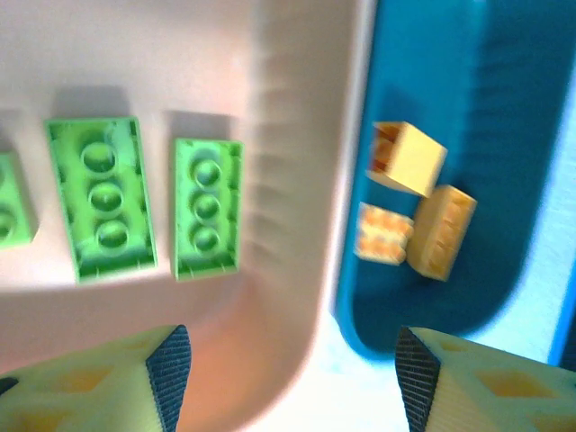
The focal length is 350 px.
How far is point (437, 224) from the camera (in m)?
0.24
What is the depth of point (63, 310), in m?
0.15
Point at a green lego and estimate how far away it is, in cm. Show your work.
Pixel: (19, 224)
Opposite edges: (18, 164), (18, 244)
Span in the image = 244 - 164 = 80 px
Real span ≈ 2.9 cm
Depth = focal length * real span / span in the image = 350 * 2.9 / 80 = 12.7 cm
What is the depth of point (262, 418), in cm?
14.3
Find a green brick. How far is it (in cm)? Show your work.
Pixel: (96, 152)
Opposite edges: (91, 119), (119, 271)
Span in the image = sqrt((119 - 91)^2 + (271 - 119)^2) = 155 px
Real span ≈ 6.3 cm
Depth = focal length * real span / span in the image = 350 * 6.3 / 155 = 14.2 cm
